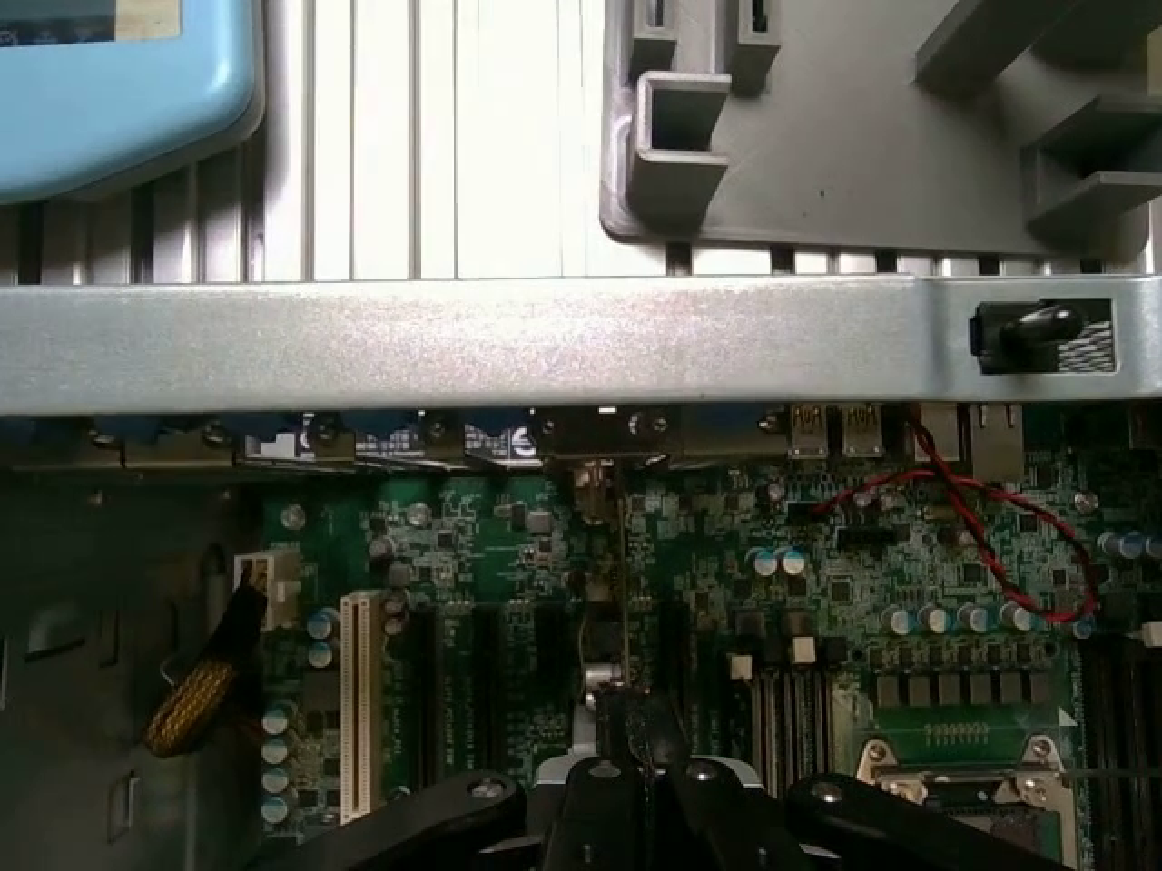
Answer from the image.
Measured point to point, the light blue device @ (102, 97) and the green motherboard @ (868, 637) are 30.4 centimeters apart.
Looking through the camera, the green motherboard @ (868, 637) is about 24.0 centimeters away.
